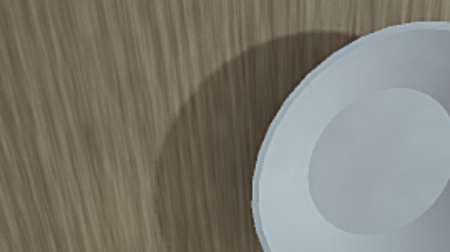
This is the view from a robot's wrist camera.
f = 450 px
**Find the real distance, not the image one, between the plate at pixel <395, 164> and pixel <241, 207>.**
8.1 cm

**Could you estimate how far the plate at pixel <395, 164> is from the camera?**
21.8 cm

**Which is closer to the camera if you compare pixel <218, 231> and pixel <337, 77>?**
pixel <337, 77>

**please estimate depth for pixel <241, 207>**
21.8 cm

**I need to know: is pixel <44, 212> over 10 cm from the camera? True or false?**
true

